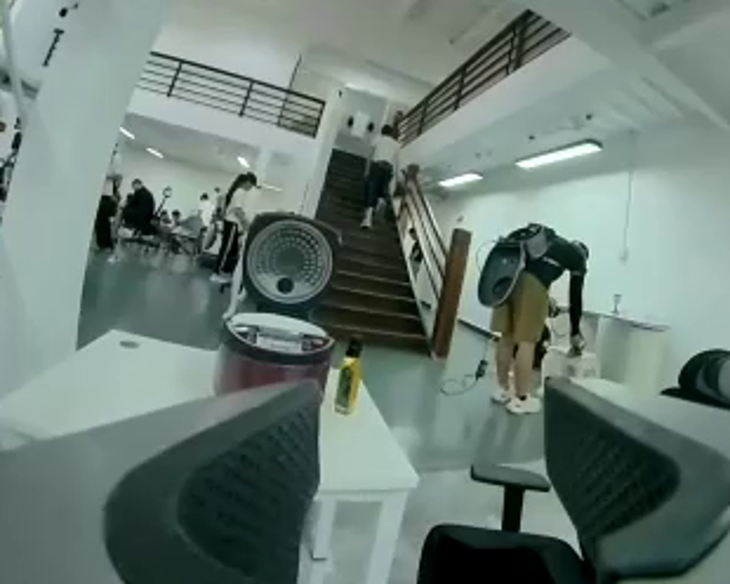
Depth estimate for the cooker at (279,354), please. The estimated depth of the cooker at (279,354) from the camera is 0.69 metres.
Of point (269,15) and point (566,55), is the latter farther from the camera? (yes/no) No.
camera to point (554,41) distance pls The range from the camera to point (554,41) is 2.27 metres.
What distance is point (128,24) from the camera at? Seen from the camera, point (128,24) lies at a depth of 0.89 metres.
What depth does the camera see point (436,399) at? The distance from the camera to point (436,399) is 2.52 metres.
